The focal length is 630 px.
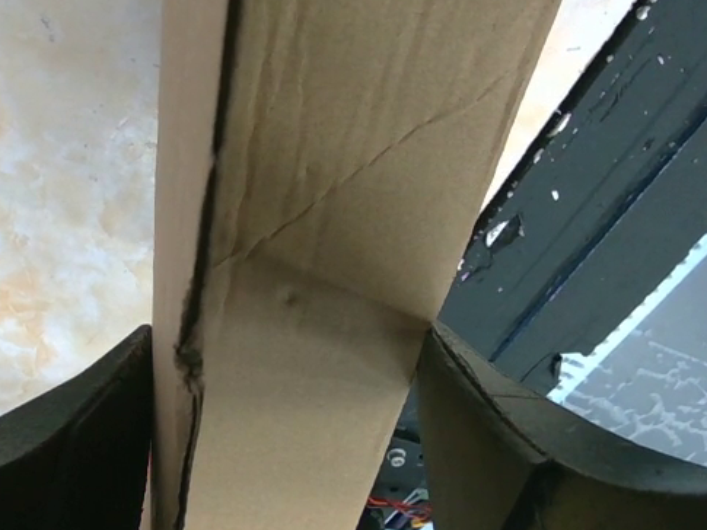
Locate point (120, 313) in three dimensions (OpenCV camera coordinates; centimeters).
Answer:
(-13.4, 2.8, 35.1)

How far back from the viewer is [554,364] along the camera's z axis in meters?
0.410

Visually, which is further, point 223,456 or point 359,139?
point 223,456

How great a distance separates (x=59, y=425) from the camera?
82 millimetres

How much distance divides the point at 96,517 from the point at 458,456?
56mm

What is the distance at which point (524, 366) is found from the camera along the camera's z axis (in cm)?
40.9

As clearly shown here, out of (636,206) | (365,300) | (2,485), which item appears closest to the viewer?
(2,485)

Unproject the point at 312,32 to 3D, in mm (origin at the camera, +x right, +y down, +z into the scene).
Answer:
(-6, -36, 96)

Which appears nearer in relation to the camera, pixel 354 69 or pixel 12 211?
pixel 354 69

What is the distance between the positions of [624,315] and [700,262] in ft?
0.164

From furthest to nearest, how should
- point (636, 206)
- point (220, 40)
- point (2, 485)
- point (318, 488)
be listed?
1. point (636, 206)
2. point (318, 488)
3. point (220, 40)
4. point (2, 485)

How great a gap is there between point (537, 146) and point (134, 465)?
270mm

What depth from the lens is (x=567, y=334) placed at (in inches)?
15.65

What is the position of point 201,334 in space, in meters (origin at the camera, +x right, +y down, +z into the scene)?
(-0.030, 0.014, 0.124)

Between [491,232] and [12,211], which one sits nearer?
[12,211]

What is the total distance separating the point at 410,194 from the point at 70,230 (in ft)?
0.834

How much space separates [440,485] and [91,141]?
24.5 centimetres

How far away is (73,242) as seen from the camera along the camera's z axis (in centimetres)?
32.0

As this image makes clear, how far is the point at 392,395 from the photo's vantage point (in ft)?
0.473

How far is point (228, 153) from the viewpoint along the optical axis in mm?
104

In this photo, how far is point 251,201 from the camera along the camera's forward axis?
0.110 m

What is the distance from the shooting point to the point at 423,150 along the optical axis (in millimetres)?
112

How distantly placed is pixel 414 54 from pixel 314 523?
121mm
